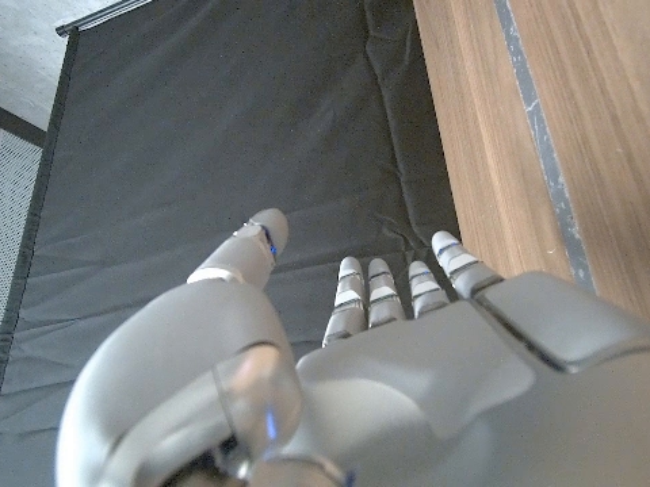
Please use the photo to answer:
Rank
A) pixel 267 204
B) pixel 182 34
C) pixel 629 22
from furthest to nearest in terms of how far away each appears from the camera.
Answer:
1. pixel 182 34
2. pixel 267 204
3. pixel 629 22

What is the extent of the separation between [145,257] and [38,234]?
28.3 cm

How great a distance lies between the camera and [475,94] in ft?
1.067

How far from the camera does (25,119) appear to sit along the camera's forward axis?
4.396ft

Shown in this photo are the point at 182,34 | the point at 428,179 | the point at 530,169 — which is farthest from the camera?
the point at 182,34

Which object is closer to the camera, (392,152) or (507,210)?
(507,210)

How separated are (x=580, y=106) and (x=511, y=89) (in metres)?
0.090

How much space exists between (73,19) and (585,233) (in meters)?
1.274

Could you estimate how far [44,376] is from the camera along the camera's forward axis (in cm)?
54.5

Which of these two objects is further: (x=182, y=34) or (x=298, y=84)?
(x=182, y=34)

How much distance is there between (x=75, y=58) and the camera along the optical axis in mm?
841

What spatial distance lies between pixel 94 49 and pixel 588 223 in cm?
109.7

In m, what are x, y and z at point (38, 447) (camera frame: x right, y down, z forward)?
(-0.458, 0.302, 0.507)

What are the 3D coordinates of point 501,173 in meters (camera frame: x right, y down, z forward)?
(0.174, -0.063, 0.287)

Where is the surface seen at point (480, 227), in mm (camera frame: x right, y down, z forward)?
(195, -18, 367)

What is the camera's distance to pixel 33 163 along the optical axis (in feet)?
4.326

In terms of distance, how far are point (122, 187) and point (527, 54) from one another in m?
0.706

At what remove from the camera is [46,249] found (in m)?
0.642

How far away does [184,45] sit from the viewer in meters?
0.742

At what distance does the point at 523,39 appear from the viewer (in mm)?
219

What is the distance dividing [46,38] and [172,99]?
72.7 cm

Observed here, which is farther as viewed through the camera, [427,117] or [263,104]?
[263,104]

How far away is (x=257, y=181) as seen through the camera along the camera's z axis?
562mm
